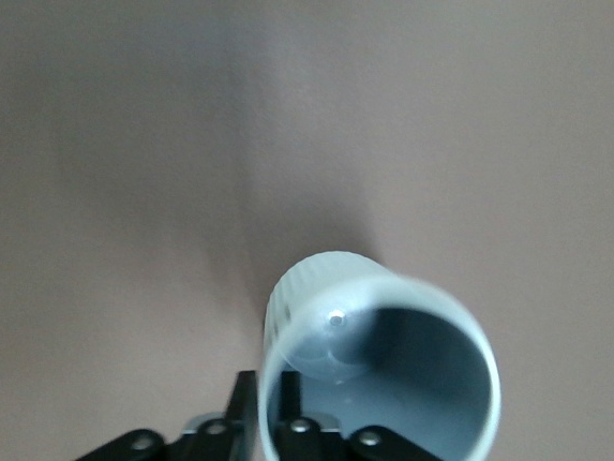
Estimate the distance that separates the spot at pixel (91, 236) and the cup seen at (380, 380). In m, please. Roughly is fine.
0.16 m.

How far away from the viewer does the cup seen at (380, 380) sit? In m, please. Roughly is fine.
0.21 m.

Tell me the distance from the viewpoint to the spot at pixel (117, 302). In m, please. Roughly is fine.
0.21 m.

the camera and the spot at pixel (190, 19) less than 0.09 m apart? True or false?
False.

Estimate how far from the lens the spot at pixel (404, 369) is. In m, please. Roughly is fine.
0.20 m.

